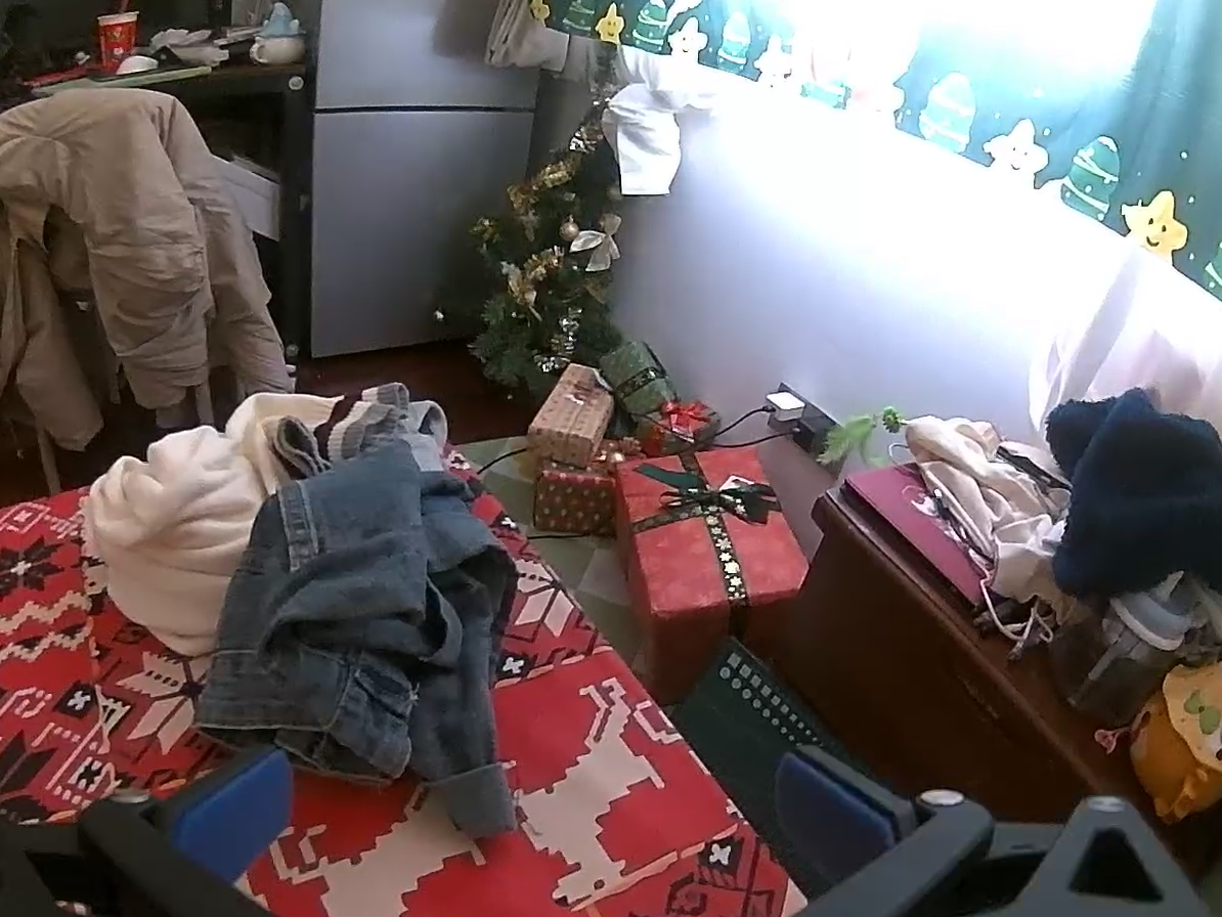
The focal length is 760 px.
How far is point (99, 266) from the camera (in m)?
0.91
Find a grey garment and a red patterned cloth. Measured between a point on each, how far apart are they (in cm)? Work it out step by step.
Grey garment: pixel (368, 598), depth ≈ 30.4 cm
Red patterned cloth: pixel (629, 857), depth ≈ 38.1 cm
Offset across the image ≈ 18.4 cm
Depth offset = 38.1 - 30.4 = 7.7 cm
Total distance = √(offset across the image² + depth offset²) = √(18.4² + 7.7²) = 19.9 cm
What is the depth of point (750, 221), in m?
1.13
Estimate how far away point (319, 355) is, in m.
1.70
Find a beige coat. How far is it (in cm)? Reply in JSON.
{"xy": [95, 195], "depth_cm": 84.5}
